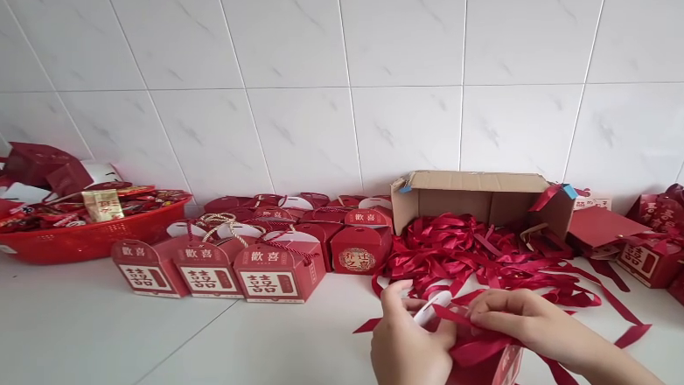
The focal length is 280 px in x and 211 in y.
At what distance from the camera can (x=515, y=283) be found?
411 mm

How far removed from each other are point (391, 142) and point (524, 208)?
1.328 feet

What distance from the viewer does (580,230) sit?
444 millimetres

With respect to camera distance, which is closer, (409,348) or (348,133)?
(409,348)

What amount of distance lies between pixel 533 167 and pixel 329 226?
1.655 ft

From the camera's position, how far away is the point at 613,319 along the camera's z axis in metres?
0.30

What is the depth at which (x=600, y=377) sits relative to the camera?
0.496 ft

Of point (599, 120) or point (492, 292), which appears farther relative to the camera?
point (599, 120)

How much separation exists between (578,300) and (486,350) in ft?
0.91

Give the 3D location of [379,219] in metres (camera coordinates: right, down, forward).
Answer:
(0.076, 0.074, 0.572)

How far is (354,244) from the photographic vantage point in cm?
51.5

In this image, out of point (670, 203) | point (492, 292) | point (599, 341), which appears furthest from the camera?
point (670, 203)

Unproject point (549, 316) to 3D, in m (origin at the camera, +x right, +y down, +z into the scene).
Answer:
(0.163, 0.135, 0.183)

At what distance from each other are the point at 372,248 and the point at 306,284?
0.420 feet

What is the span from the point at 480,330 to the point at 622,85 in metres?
0.67

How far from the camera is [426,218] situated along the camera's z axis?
0.65 m

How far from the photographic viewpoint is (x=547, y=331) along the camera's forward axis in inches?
6.79

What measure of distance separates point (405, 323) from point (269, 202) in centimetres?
60.9

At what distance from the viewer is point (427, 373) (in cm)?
20.2

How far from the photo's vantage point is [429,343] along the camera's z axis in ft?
0.72

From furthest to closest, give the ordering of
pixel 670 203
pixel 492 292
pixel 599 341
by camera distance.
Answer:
pixel 670 203 > pixel 492 292 > pixel 599 341

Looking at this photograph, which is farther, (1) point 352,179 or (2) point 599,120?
(1) point 352,179

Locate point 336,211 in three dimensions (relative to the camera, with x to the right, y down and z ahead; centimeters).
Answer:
(-0.8, 5.6, 64.2)
